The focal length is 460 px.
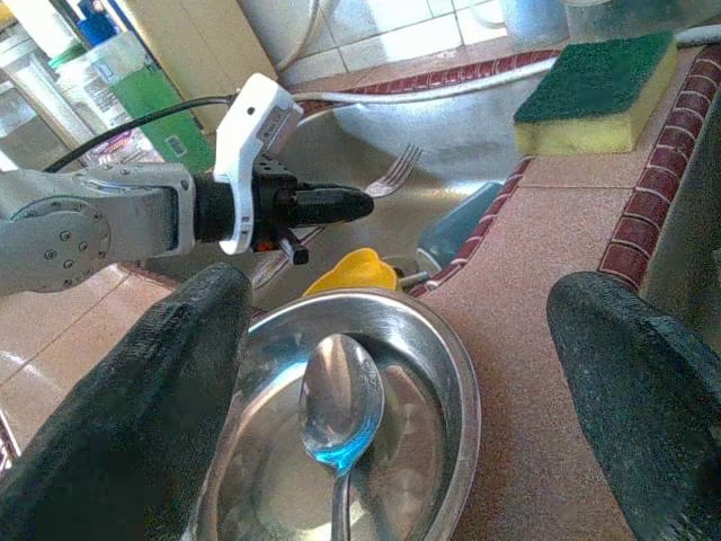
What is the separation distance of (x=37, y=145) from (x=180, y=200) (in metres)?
0.693

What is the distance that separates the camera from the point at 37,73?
2.918 ft

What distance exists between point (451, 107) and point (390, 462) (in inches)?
15.15

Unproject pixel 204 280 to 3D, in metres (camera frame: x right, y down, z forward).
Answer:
(-0.030, 0.003, 0.088)

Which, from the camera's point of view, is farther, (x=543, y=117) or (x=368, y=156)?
(x=368, y=156)

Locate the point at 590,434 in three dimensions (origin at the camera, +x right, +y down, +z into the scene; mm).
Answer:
(42, 31, 82)

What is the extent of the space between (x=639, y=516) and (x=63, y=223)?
9.76 inches

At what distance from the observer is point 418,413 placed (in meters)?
0.175

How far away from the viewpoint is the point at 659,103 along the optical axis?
258 mm

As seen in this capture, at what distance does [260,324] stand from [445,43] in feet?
1.440

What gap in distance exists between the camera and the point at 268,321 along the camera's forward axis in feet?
0.727

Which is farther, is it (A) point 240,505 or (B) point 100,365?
(A) point 240,505

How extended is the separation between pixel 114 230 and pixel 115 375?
0.697 ft

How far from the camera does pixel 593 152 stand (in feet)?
0.835

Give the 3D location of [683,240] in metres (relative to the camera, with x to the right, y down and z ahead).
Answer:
(0.165, -0.011, 0.228)

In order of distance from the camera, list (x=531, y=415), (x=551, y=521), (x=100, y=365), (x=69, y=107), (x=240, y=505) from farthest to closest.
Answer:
(x=69, y=107) → (x=240, y=505) → (x=531, y=415) → (x=551, y=521) → (x=100, y=365)

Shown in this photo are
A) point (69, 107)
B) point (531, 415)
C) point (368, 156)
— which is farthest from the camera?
point (69, 107)

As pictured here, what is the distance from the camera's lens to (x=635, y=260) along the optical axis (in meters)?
0.195

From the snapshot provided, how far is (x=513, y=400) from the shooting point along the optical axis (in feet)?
0.552

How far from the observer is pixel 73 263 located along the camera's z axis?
233 millimetres

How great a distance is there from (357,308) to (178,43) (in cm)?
51.9

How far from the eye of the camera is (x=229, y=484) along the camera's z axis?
19.4 centimetres

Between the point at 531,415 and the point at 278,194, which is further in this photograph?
the point at 278,194
